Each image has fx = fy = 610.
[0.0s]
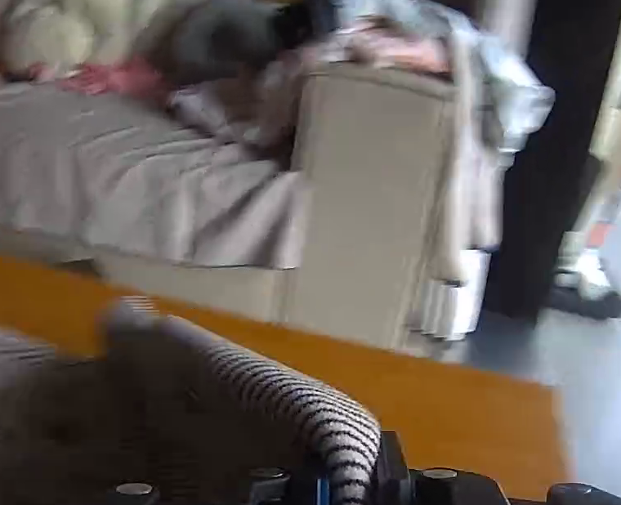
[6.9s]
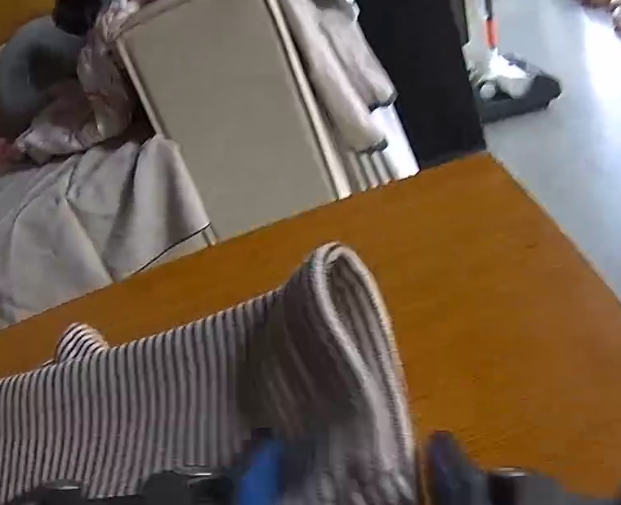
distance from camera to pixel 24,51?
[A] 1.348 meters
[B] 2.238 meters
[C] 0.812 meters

[A]

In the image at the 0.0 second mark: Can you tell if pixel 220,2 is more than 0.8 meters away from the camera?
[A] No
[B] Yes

[B]

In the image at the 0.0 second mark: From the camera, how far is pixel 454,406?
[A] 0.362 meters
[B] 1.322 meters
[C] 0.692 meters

[A]

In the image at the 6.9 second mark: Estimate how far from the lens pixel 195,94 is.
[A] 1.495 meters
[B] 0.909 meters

[B]

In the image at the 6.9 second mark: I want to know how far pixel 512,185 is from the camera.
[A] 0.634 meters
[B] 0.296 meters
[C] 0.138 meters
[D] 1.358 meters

[B]

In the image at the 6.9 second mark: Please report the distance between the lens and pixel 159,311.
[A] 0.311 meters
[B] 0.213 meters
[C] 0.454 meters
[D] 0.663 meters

[A]

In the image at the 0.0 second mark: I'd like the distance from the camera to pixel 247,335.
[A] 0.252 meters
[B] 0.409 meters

[B]

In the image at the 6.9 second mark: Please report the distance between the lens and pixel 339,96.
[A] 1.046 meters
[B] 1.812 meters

[A]

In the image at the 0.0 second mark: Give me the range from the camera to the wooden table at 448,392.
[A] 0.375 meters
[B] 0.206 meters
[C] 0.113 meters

[A]

